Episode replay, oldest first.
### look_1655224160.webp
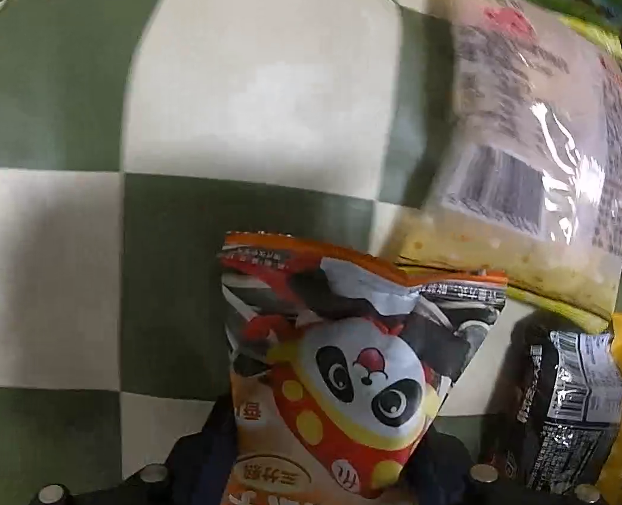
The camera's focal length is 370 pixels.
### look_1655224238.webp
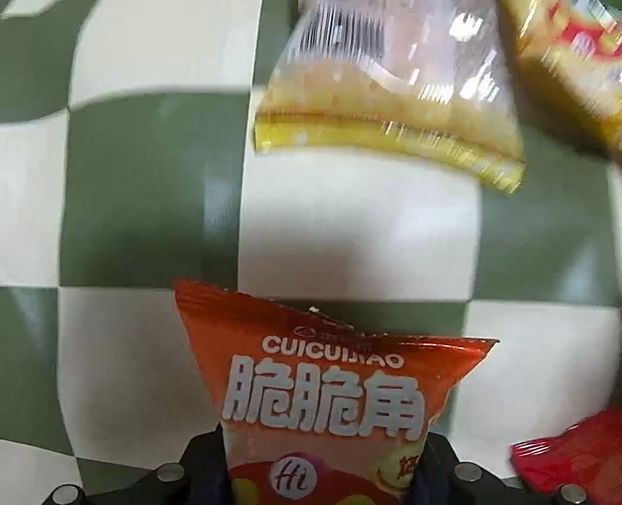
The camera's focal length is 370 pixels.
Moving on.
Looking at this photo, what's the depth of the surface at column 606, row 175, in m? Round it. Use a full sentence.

The camera is separated from the surface at column 606, row 175 by 0.14 m.

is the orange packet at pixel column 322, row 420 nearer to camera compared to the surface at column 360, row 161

Yes

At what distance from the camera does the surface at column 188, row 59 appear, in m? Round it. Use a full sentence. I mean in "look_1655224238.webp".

The z-distance from the camera to the surface at column 188, row 59 is 0.14 m.

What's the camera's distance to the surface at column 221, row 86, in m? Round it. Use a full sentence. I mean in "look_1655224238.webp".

Seen from the camera, the surface at column 221, row 86 lies at a depth of 0.14 m.

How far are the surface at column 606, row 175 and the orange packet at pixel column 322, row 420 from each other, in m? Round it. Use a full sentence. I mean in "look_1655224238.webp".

From the surface at column 606, row 175 to the orange packet at pixel column 322, row 420 it is 0.18 m.

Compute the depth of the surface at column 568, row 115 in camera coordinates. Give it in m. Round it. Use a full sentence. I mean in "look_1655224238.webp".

From where the picture was taken, the surface at column 568, row 115 is about 0.13 m away.

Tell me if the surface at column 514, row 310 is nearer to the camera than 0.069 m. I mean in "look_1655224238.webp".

No

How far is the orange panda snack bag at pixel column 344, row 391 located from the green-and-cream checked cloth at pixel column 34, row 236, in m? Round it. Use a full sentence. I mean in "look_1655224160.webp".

The estimated distance from the green-and-cream checked cloth at pixel column 34, row 236 to the orange panda snack bag at pixel column 344, row 391 is 0.11 m.

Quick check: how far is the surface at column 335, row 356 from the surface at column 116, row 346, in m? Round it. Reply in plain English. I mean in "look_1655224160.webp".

Straight-line distance, the surface at column 335, row 356 to the surface at column 116, row 346: 0.08 m.

